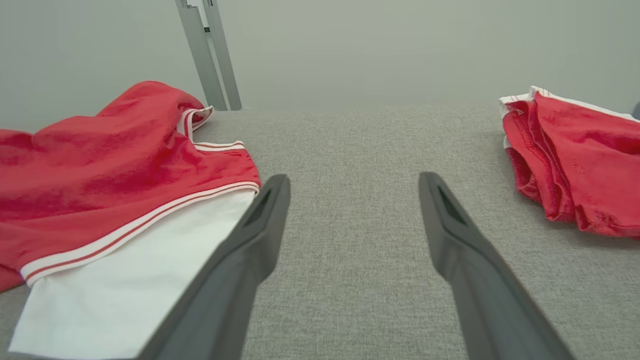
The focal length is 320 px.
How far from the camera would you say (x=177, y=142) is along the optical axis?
0.328 m

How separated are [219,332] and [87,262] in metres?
0.219

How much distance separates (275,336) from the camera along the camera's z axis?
19.5cm

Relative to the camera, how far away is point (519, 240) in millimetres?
227

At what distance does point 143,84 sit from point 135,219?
212 mm

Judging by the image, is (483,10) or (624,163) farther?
(483,10)

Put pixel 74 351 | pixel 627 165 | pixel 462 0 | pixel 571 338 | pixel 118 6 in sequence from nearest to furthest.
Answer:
pixel 571 338
pixel 74 351
pixel 627 165
pixel 462 0
pixel 118 6

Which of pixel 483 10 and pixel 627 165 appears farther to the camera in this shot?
pixel 483 10

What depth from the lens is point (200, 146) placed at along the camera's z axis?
35.0 cm

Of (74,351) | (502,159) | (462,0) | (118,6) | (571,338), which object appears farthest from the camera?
(118,6)

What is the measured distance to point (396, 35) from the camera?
64.7cm

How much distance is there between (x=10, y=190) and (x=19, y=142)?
66mm

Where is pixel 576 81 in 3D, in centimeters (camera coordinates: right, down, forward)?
(56.9, -21.7, 66.3)

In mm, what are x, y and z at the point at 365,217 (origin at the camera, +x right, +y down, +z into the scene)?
(36, 29, 258)

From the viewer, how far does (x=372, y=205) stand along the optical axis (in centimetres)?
26.8

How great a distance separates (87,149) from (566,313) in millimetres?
392

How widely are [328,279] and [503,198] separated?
0.161 m

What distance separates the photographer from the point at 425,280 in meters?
0.210

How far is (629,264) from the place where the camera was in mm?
205

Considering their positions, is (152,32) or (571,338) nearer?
(571,338)

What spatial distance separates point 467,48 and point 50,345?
2.459ft

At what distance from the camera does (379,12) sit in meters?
0.625

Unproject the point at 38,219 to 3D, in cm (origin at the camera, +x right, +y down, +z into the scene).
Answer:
(-21.9, 3.0, 26.1)
